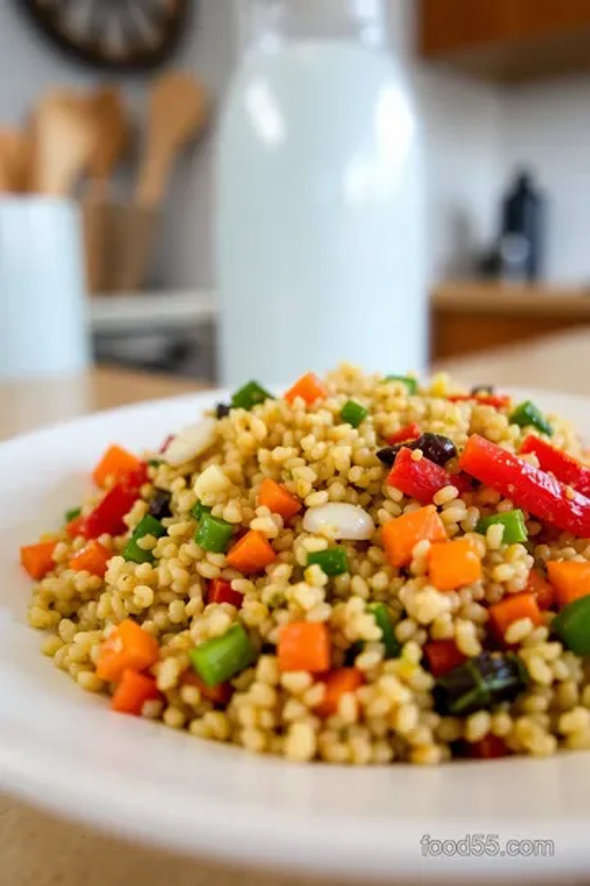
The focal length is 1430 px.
Give the depth of the white onion piece near (340,522) relative to the camera. Use cm. Answer in a sentence. -> The white onion piece near (340,522) appears at a camera distance of 45.1 centimetres.
Which object has the greater depth, the spot at (56,330) or the stir-fried vegetable near (481,685)? Answer in a sentence. -> When the spot at (56,330) and the stir-fried vegetable near (481,685) are compared by camera distance, the farther is the spot at (56,330).
Which is further into the scene, the wooden spoon near (169,130) or the diced red bell pepper near (418,476)? Answer in a sentence. -> Of the wooden spoon near (169,130) and the diced red bell pepper near (418,476), the camera is farther from the wooden spoon.
please estimate depth for the spot at (38,122)
Use cm. Answer in a sentence. -> Seen from the camera, the spot at (38,122) lies at a depth of 155.7 centimetres.
between the spot at (518,673) and the spot at (263,296) which is further from camera
Answer in a sentence. -> As for the spot at (518,673) and the spot at (263,296), the farther away is the spot at (263,296).
